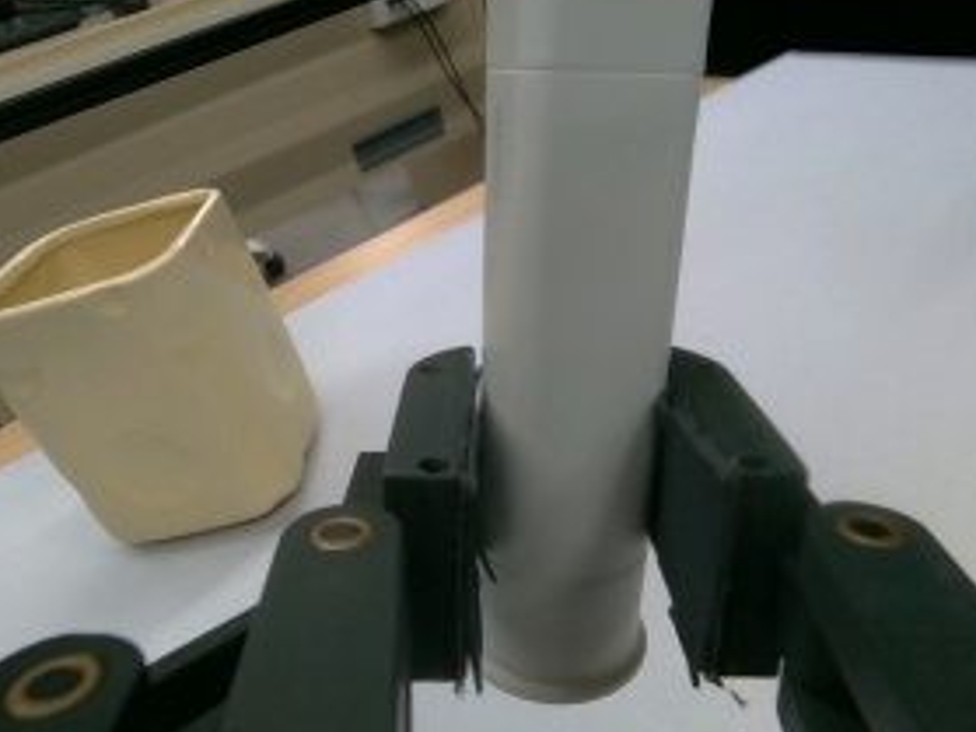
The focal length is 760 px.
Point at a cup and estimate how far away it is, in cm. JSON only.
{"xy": [124, 337], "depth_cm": 23.7}
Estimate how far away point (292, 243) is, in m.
2.215
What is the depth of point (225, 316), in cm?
26.0
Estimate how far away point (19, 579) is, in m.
0.303
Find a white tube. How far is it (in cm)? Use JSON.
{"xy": [599, 12], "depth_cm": 7.5}
